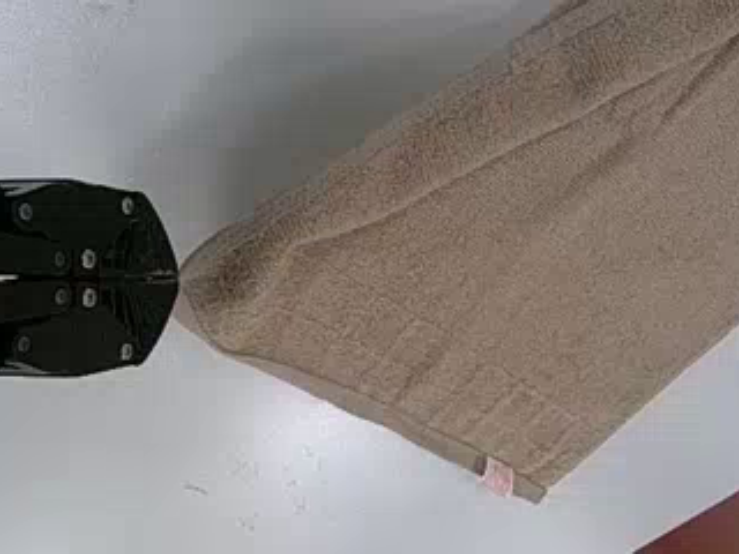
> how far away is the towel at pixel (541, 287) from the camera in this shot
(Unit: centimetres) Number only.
29.6
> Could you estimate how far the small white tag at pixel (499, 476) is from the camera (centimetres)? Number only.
35.3
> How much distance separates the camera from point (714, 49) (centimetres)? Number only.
25.9
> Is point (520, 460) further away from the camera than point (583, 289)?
yes
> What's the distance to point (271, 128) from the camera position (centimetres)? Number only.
24.7
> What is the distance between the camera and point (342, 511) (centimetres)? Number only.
34.8
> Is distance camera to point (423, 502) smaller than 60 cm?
yes
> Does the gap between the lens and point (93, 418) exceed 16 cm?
yes
